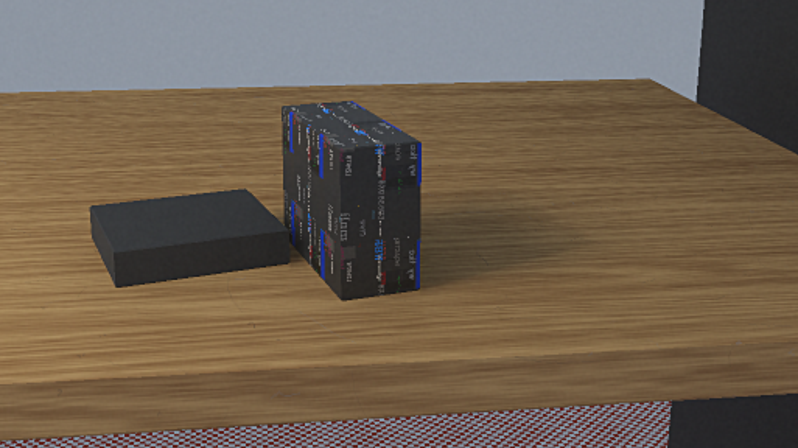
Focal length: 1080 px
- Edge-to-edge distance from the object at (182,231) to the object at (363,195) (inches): 0.4
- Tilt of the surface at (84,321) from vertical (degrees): 90
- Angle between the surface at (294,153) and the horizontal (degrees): 90
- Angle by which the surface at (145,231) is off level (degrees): 0
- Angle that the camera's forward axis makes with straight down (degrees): 71
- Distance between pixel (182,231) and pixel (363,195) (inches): 4.5
